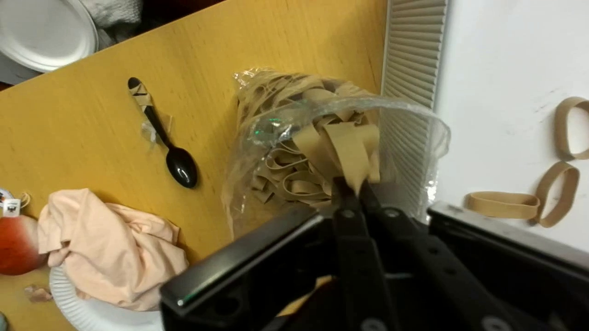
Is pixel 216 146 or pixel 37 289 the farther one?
pixel 37 289

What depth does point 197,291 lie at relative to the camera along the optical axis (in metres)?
0.087

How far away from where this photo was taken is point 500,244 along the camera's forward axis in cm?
11.1

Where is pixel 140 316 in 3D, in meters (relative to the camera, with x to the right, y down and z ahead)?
(-0.254, 0.252, 0.560)

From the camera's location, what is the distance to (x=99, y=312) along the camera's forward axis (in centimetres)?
55.0

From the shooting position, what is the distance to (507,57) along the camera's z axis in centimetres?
24.9

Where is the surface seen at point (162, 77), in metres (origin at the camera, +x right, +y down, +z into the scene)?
(-0.163, -0.110, 0.420)

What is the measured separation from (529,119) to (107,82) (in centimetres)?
45.6

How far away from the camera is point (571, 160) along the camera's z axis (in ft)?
0.893

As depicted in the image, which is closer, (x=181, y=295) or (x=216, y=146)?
(x=181, y=295)

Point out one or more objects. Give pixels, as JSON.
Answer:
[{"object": "pinched bands", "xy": [348, 151]}]

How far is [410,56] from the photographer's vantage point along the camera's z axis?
319mm

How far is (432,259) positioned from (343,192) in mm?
60

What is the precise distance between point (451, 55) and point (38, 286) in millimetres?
662

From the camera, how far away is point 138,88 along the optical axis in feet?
1.388

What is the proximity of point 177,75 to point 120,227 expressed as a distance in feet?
0.677

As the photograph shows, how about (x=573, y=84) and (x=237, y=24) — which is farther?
(x=237, y=24)

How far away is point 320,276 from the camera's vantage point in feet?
0.412
